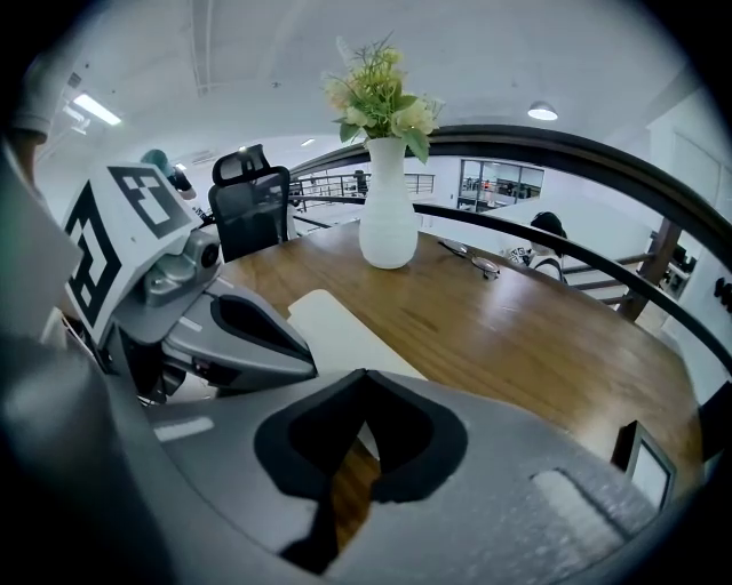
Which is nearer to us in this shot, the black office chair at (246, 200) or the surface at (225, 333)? The surface at (225, 333)
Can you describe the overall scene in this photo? A wide-angle view shows grey gripper jaws with black pads over a wooden table, and a second gripper-like device with black-and-white markers on the left. Several objects rest on the table, including a vase of flowers, a pair of glasses and a pale flat item. Behind it are a mesh-backed chair, dark railings and a bright indoor space with a person partly visible.
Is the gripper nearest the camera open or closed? The gripper's tips are together at the front, so it looks closed, with a gap between the jaws further back.
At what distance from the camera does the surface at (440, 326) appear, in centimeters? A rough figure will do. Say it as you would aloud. Eighteen centimetres
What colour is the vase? White
